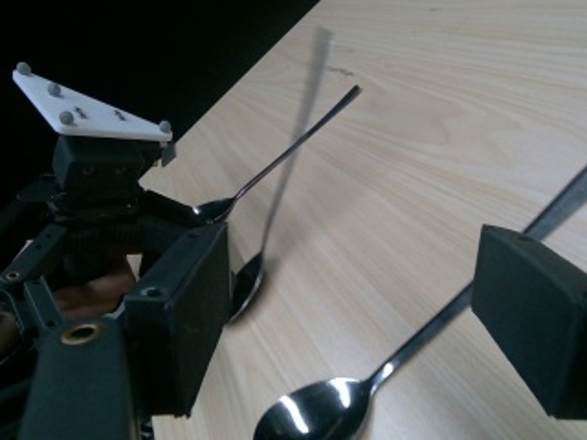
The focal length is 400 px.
Operator: Let me know the depth of the spot at pixel (575, 402). Report lengths in cm. A rough figure will do. Say it as you would aloud.
Robot: Seven centimetres
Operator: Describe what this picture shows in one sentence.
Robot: Metal spoons, one of them blurred, are seen on and above a pale wood-grain tabletop, with dark gripper jaws in front and another black device with a white plate at the left.
Operator: distance from camera to the spot at pixel (243, 215)? Report lengths in cm. A rough figure will do. Say it as you would aloud.
Robot: Thirty-one centimetres
Operator: the spot at pixel (468, 363) or the small spoon located at (292, 151) nearer to camera
Robot: The spot at pixel (468, 363)
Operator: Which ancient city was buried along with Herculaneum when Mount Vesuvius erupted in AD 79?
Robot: Pompeii
Operator: Compare the depth of the spot at pixel (476, 70) and the large spoon located at (276, 202); which is closer to the camera?
Robot: The spot at pixel (476, 70)
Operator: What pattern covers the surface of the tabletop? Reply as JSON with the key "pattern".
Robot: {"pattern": "wood grain"}
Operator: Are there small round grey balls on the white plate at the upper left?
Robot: Yes, there are small grey balls on the white plate.
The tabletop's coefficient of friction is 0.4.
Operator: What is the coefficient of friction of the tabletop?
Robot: 0.4
